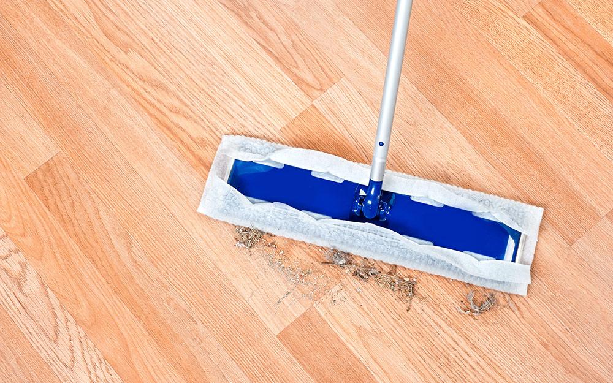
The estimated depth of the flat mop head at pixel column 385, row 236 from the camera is 1.053 metres.
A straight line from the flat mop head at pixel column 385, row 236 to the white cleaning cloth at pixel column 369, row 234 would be 0.020 metres long.
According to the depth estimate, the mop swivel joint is 1.047 metres from the camera.
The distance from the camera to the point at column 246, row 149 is 1.098 metres.
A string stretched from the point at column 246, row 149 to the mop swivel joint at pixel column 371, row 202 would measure 0.184 metres.
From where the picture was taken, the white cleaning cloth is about 1.054 metres away.
